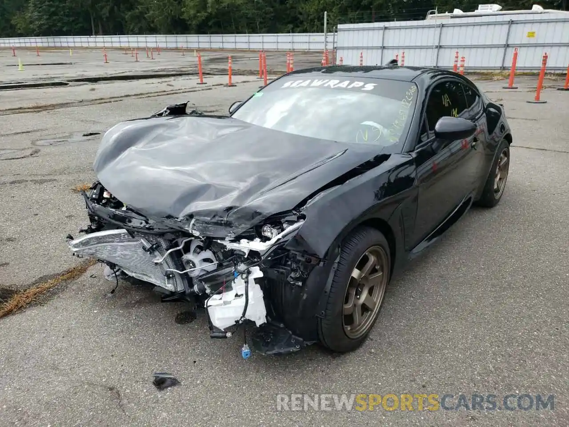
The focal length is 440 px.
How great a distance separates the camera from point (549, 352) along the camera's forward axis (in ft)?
8.80

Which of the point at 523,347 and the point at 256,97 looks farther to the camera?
the point at 256,97

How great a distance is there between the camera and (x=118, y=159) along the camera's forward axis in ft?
10.4

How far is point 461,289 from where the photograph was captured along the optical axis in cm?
338

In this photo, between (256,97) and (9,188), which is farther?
(9,188)

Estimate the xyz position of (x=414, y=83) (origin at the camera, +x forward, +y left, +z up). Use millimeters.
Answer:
(3539, -1039, 1035)

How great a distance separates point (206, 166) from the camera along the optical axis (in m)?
2.89

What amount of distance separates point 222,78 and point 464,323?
682 inches

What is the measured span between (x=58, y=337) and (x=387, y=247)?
84.3 inches

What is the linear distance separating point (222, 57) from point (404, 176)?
3559 centimetres

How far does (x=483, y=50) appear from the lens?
21500 millimetres

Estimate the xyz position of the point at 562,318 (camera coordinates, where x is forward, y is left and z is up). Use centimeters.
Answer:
(302, -189, -71)

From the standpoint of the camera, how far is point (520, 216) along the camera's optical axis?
4746mm

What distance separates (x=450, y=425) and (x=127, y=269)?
2.01 m

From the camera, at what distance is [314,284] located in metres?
2.29

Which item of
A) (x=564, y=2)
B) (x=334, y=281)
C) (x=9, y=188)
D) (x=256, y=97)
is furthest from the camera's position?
(x=564, y=2)

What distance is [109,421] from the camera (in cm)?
218

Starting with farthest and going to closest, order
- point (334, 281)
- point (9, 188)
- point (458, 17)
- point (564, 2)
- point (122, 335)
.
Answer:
1. point (564, 2)
2. point (458, 17)
3. point (9, 188)
4. point (122, 335)
5. point (334, 281)

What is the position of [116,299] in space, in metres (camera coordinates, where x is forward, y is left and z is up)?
(3.19, 1.20, -0.62)

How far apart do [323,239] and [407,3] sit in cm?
5160

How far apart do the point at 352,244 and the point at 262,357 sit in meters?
0.86

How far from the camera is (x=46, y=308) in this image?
3.09 m

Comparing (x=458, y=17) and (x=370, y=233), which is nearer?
(x=370, y=233)
